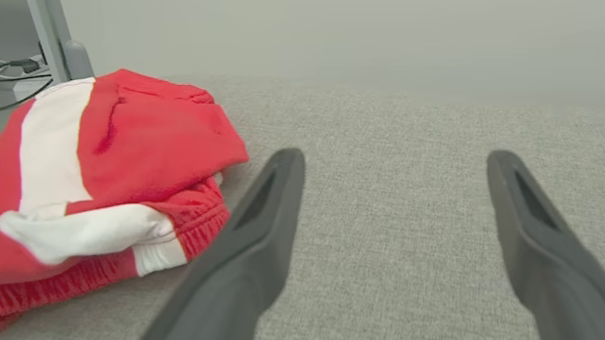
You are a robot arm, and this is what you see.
the point at (239, 148) depth from viewpoint:
29 cm
the point at (346, 94) depth from viewpoint:
42 cm
the point at (358, 262) camera depth:
24 cm
far object the point at (123, 132) vs the point at (553, 45):
the point at (553, 45)
farther from viewpoint the point at (155, 105) vs the point at (65, 15):
the point at (65, 15)
